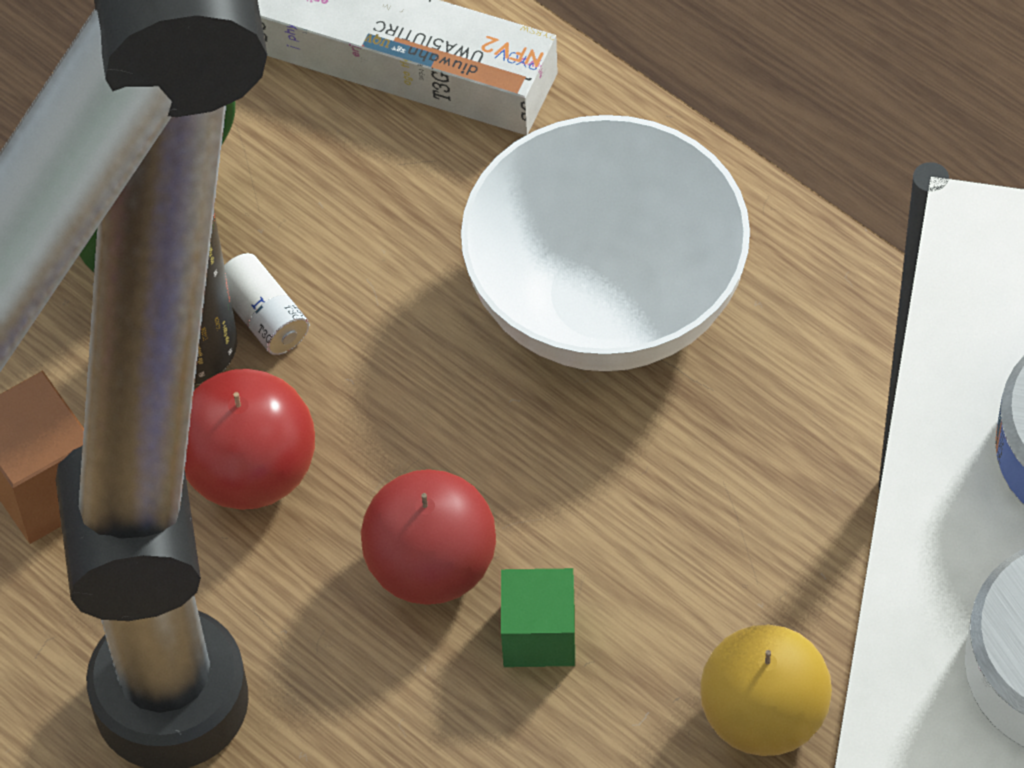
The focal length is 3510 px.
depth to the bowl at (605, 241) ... 1.84 metres
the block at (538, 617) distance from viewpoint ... 1.69 metres
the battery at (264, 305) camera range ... 1.80 metres
